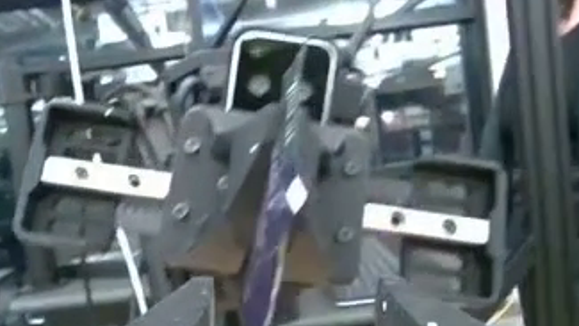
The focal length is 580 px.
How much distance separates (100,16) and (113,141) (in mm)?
2747

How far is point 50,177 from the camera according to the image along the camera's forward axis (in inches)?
8.21

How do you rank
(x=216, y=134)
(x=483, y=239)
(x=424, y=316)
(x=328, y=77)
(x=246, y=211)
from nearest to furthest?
(x=424, y=316), (x=246, y=211), (x=216, y=134), (x=483, y=239), (x=328, y=77)

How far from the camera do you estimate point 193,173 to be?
7.79 inches

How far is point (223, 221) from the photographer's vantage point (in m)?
0.17

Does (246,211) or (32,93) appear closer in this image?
(246,211)

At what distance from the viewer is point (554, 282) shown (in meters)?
0.54

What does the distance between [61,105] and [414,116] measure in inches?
121.20

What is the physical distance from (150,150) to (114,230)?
39 millimetres

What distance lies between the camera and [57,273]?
955 mm

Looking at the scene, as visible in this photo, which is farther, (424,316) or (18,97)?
(18,97)

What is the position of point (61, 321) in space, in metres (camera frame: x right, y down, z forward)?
(-0.363, 0.251, 0.875)

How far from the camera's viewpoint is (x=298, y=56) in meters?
0.24

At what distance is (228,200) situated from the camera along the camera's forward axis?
0.549ft

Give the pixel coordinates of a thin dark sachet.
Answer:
(271, 232)

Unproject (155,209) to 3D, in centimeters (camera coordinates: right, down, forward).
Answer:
(-5.1, 1.8, 21.6)

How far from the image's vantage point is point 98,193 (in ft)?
0.70

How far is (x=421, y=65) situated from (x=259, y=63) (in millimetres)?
3028
